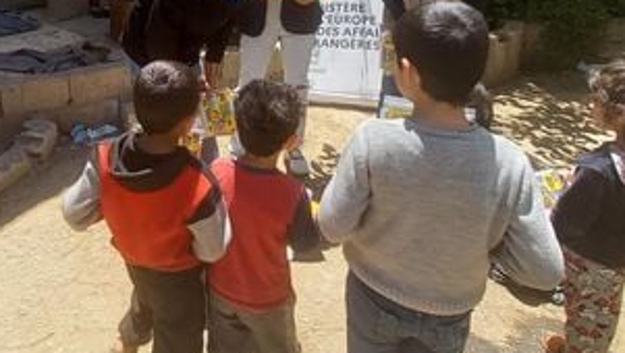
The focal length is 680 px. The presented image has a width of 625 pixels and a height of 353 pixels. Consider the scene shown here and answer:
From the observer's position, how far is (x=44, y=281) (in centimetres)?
335

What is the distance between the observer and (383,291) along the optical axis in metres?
2.01

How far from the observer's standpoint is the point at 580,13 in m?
7.10

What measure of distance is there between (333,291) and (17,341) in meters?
1.54

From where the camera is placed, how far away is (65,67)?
491cm

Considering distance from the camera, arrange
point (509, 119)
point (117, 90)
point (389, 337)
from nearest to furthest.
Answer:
point (389, 337)
point (117, 90)
point (509, 119)

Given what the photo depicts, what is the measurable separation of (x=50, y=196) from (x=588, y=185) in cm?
295

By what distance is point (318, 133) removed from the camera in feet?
16.9

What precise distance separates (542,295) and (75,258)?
2.41 m

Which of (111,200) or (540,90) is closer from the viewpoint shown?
(111,200)

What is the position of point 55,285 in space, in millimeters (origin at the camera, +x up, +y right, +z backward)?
(-555, -1298, -3327)

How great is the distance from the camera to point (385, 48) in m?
3.60

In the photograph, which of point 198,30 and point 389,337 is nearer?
point 389,337

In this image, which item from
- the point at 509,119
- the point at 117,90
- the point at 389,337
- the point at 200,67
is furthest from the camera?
the point at 509,119

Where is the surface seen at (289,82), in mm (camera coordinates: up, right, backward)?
(552, -141, -4000)

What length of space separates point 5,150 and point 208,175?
9.58 feet

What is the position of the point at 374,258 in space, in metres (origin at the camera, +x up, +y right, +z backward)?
(-0.23, 0.16, -1.98)

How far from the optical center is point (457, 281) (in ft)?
6.40

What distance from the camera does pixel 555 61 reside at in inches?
288

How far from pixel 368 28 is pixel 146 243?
376 cm

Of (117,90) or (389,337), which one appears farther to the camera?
(117,90)

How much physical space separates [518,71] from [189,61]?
4.79 meters

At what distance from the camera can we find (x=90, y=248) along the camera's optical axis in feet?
11.9
